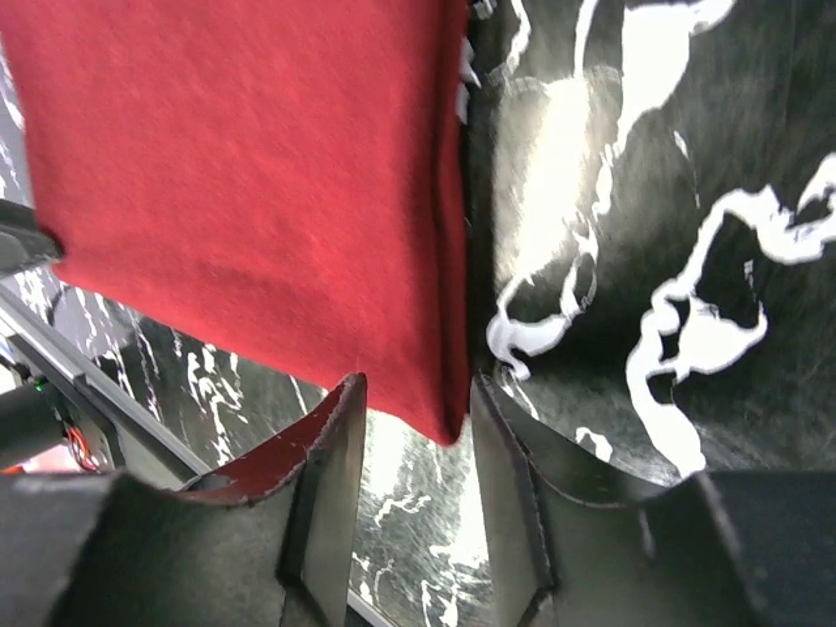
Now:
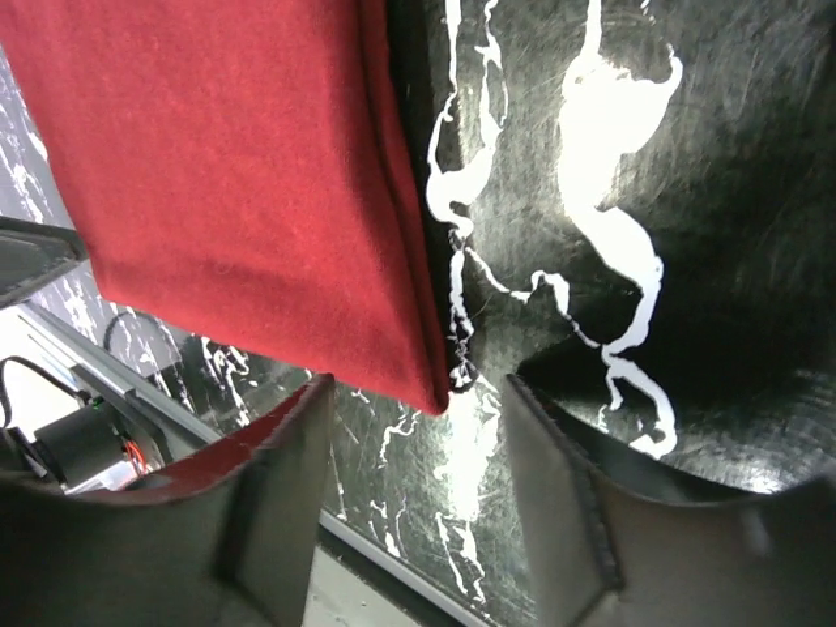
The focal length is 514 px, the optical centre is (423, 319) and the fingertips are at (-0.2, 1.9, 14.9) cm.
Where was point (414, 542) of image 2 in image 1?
[392, 598]
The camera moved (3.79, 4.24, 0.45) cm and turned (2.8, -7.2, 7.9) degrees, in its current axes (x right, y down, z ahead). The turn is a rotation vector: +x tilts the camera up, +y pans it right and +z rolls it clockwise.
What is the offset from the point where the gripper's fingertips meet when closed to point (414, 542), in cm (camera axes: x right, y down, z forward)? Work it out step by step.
Match in image 1: (392, 598)
Lens distortion: small
With the camera's turn undone = (392, 598) rotated by (-2.8, 7.2, -7.9) degrees = (498, 630)
Shift in y = 630 - 542 = 88 px
Pixels from centre = 630 - 319 = 311 px
Depth = (focal length * move down - pixels from centre * move ahead) / shift = (514 * 4.24 - 311 * 0.45) / 88 = (2179.36 - 139.95) / 88 = 2039.41 / 88 = 23.2 cm
Right of the camera = (x - centre x) * depth / focal length = (414 - 423) * 23.2 / 514 = -0.4 cm
Down from the camera = (y - centre y) * depth / focal length = (542 - 319) * 23.2 / 514 = 10.1 cm
Offset = (right, down, depth) - fingertips = (-0.4, 10.1, 23.2) - (-0.2, 1.9, 14.9) = (-0.2, 8.2, 8.3) cm
If I closed now, would that point be between the fingertips? no
